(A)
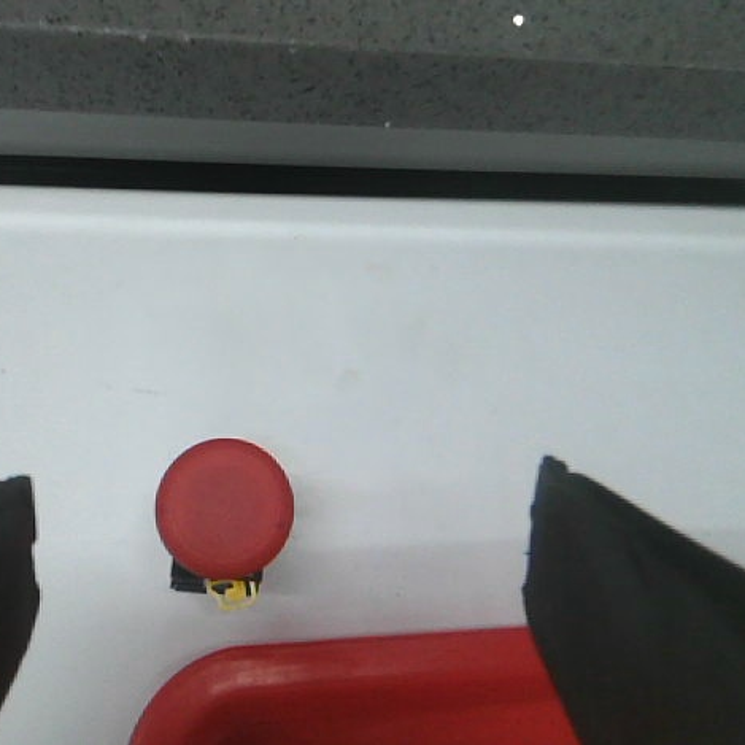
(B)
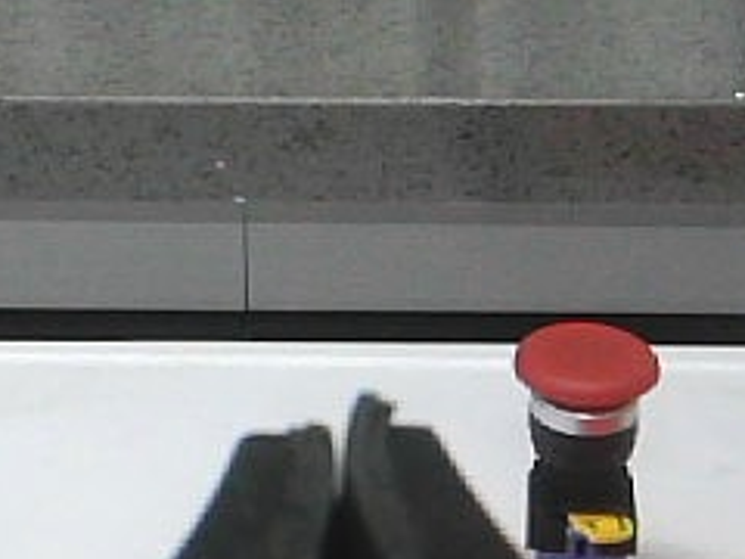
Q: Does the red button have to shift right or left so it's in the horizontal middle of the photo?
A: left
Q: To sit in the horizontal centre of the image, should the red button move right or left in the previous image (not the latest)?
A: right
